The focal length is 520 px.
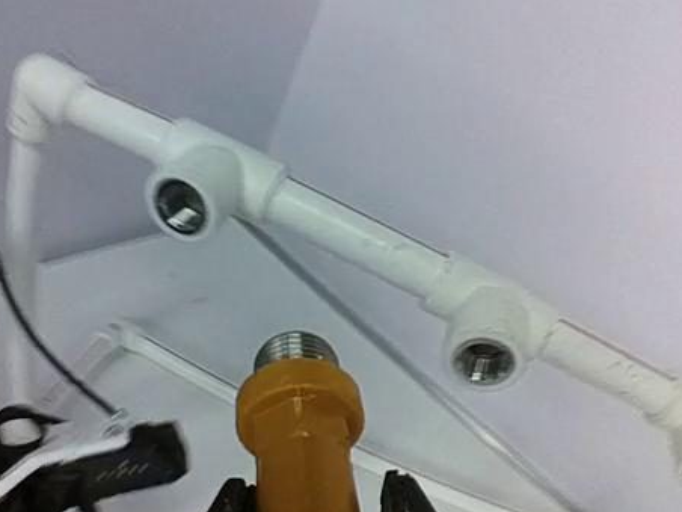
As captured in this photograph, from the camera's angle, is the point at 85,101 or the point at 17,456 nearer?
the point at 17,456

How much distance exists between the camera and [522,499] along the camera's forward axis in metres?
0.66

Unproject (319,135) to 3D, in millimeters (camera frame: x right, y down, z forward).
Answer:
(-35, -197, 836)

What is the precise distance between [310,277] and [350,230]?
636 mm

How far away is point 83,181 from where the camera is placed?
25.51 inches

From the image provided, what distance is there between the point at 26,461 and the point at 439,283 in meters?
0.22

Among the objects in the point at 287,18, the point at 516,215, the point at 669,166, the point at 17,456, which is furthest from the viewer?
the point at 287,18

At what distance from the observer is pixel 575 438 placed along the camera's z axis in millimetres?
685

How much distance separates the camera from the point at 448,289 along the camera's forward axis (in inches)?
9.68

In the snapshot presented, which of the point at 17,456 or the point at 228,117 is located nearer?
the point at 17,456

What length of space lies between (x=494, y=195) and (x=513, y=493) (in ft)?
1.37

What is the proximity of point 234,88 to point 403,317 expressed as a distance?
1.457 feet

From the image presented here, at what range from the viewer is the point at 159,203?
227 millimetres

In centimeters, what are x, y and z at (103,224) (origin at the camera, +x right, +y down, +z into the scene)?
(-35.4, -4.6, 72.0)

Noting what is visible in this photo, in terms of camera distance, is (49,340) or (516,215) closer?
(49,340)

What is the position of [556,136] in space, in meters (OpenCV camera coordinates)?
(0.274, -0.149, 0.612)

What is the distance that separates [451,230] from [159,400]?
1.496 ft

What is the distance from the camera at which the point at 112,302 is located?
0.66 metres

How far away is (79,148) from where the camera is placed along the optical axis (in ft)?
2.00

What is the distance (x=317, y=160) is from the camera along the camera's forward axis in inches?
33.52

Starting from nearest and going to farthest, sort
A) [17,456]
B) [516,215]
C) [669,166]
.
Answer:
[17,456], [669,166], [516,215]

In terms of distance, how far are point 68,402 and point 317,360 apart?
518 millimetres

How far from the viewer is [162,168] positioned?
0.22 metres
